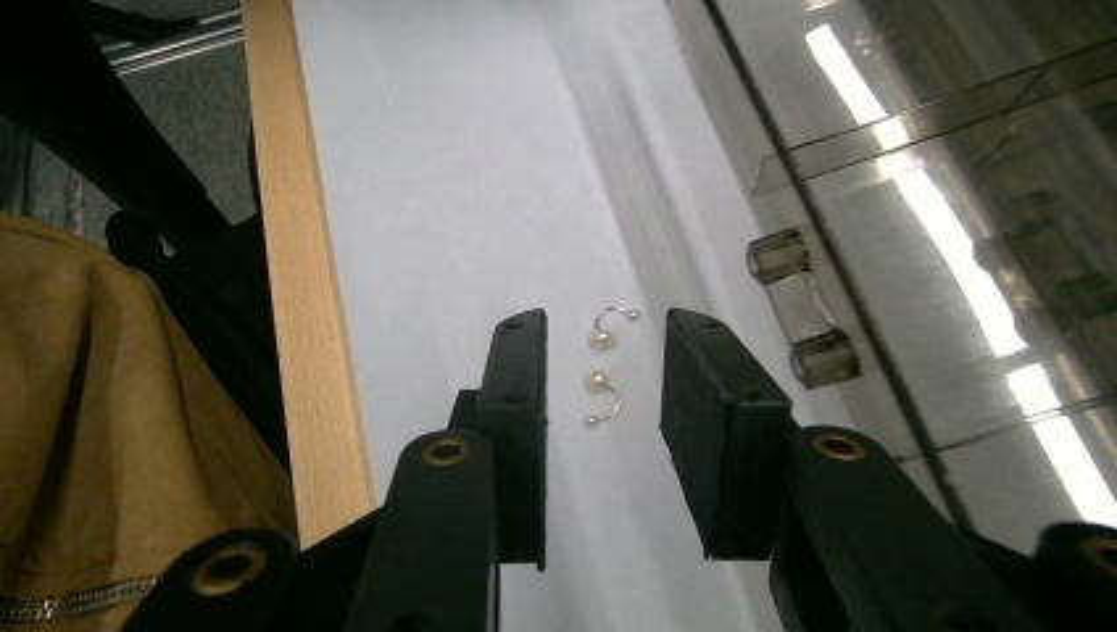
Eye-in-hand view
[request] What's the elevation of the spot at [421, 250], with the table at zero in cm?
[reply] 0 centimeters
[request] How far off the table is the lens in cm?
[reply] 17 centimeters
